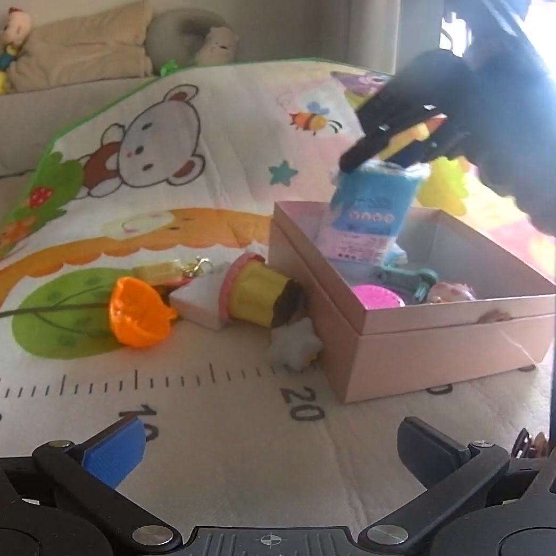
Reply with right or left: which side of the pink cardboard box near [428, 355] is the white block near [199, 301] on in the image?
Left.

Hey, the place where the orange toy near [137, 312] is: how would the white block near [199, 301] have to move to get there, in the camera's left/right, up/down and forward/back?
Left 0.043 metres, then down 0.008 metres, then back 0.020 metres.

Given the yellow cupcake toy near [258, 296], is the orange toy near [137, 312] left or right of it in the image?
Left.

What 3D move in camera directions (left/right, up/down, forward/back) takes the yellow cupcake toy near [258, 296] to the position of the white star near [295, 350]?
Right 0.024 metres, then down 0.037 metres, then back 0.015 metres.

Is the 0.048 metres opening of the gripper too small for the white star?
No.

